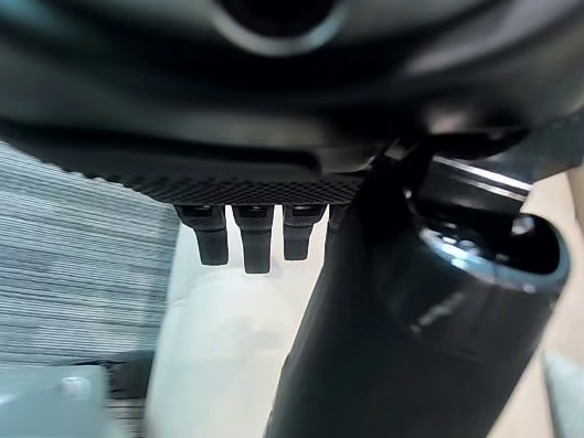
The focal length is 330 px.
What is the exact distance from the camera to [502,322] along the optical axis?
61 millimetres

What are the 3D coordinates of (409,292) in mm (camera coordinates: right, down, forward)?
(22, 14, 63)

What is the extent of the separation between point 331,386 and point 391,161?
0.054 m

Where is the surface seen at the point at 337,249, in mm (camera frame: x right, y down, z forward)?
(11, 7, 80)

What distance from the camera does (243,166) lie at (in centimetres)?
6.7

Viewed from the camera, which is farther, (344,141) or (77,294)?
(77,294)

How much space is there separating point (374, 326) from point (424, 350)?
0.010 metres

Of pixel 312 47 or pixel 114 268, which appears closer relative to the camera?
pixel 312 47

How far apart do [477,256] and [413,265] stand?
0.012m

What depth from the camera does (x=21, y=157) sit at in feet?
1.968

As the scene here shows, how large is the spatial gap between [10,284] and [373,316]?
0.690 meters

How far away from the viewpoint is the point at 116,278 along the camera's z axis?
617 mm

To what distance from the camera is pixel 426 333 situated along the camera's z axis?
6.3 centimetres

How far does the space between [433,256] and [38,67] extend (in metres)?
0.070

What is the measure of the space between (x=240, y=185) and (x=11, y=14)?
1.86 inches

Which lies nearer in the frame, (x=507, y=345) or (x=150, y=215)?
(x=507, y=345)

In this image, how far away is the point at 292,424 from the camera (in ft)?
0.293

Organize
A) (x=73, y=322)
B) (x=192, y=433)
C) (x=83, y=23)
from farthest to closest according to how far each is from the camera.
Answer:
(x=73, y=322), (x=192, y=433), (x=83, y=23)

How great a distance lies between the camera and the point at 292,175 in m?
0.073

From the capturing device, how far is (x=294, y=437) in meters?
0.089

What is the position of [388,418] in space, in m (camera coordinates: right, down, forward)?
(0.022, 0.045, 0.073)

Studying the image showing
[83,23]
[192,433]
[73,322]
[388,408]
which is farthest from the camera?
[73,322]

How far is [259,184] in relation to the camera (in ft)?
0.259
